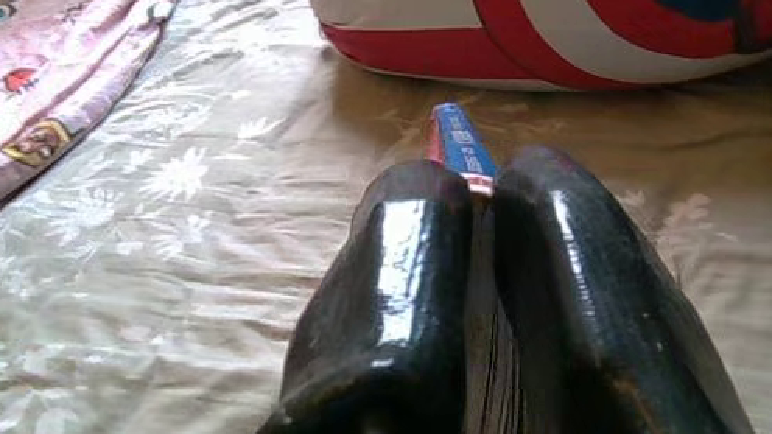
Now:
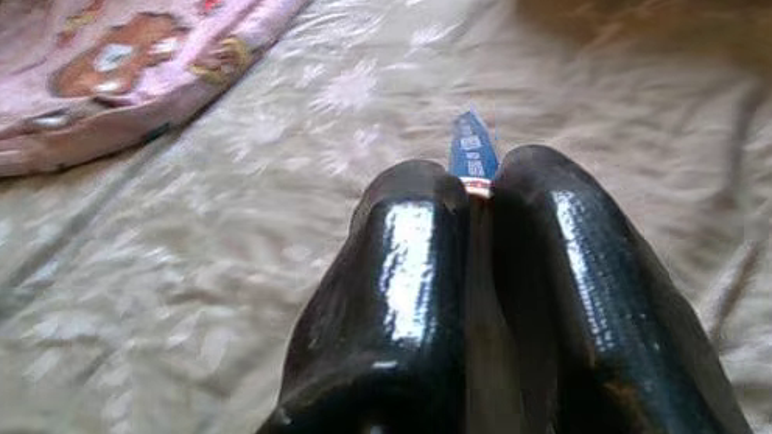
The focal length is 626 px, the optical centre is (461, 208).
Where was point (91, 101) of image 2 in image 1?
out of view
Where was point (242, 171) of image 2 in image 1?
[68, 255]
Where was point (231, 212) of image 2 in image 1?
[58, 296]
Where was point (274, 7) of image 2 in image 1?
[97, 91]
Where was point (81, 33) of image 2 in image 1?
out of view
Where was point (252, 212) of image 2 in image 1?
[84, 295]
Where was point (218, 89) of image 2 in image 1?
[34, 172]
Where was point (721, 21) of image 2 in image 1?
[495, 132]
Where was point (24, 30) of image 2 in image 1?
out of view
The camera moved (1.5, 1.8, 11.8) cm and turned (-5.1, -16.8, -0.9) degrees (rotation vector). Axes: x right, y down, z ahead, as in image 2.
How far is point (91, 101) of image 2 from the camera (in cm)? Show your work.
Same point in image 1: out of view, so can't triangulate
Depth ≈ 71.1 cm
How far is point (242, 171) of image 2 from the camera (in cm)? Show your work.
Same point in image 1: (68, 255)
Lens distortion: small
Corrected for the turn = (68, 255) rotated by (5.1, 16.8, 0.9) degrees = (290, 192)
Parallax in x = 290 - 242 = 48 px
Pixels from centre = 290 - 461 = -171 px
Depth = (focal length · move right - pixels from centre · move ahead) / parallax = (626 · 1.5 - (-171) · 11.8) / 48 = (939 - (-2017.8)) / 48 = 2956.8 / 48 = 61.6 cm
